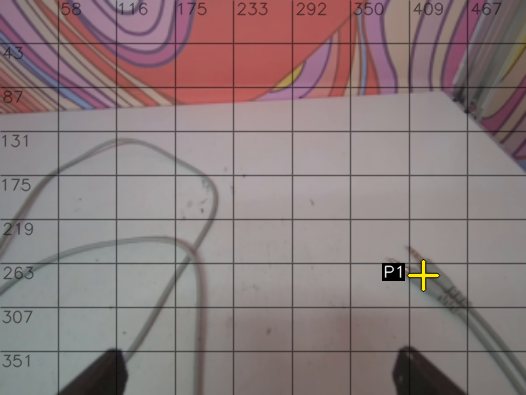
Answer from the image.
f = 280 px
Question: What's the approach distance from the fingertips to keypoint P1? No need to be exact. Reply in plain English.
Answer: The remaining forward travel before the fingers are even with keypoint P1 is 9 centimetres.

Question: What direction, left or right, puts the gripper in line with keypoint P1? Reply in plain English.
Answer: Compared with the jaws, keypoint P1 is off to the right.

